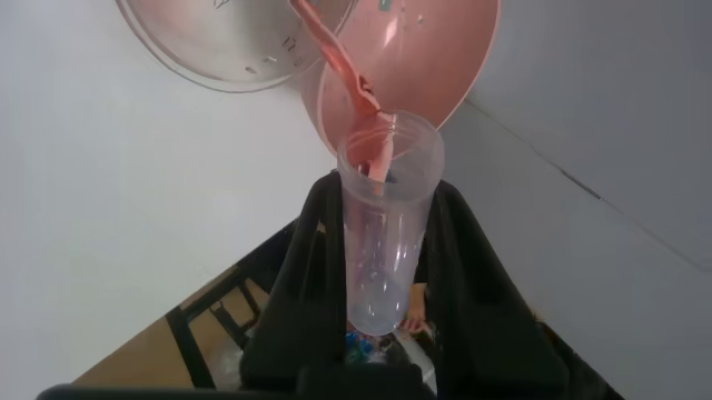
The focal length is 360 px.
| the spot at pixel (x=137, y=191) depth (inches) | 10.0 |
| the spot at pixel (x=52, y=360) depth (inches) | 12.5 |
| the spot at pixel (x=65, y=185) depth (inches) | 8.6 |
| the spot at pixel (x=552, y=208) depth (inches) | 16.2 |
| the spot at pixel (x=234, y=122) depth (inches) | 10.4 |
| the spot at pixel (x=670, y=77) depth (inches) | 9.3 |
